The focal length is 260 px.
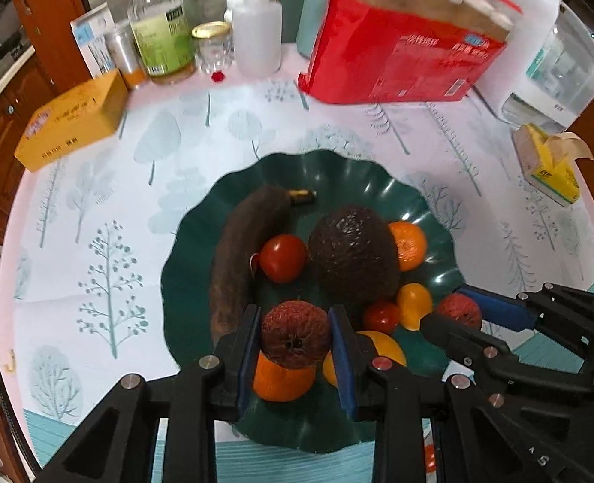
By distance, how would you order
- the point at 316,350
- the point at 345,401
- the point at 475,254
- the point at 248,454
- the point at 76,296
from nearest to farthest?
the point at 345,401 < the point at 316,350 < the point at 248,454 < the point at 76,296 < the point at 475,254

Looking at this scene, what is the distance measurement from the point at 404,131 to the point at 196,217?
255 mm

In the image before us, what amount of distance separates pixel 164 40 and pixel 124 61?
8.0 centimetres

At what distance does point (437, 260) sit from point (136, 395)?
225mm

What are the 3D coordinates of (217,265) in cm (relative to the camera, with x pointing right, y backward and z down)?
(-5.4, -17.4, 1.6)

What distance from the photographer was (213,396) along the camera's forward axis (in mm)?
66

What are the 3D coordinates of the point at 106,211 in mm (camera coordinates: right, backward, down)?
(-195, -218, -32)

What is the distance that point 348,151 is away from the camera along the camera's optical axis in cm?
26.2

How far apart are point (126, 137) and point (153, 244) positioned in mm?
160

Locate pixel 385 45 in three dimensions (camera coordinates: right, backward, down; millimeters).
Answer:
(88, -195, -191)

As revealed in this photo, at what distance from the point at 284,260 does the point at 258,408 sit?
0.108 metres

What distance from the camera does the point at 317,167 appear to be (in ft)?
0.737

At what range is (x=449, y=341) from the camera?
0.360 ft

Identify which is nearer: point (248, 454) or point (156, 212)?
point (248, 454)

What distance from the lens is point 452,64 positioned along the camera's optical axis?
0.759 feet

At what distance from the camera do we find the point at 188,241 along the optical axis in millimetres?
190

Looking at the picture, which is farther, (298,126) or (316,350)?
(298,126)

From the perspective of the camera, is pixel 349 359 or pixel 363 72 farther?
pixel 363 72

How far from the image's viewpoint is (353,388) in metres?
0.069

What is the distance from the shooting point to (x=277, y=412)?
160mm

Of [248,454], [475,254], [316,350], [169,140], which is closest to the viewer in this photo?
[316,350]

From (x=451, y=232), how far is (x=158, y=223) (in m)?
0.286

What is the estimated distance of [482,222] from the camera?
0.807ft
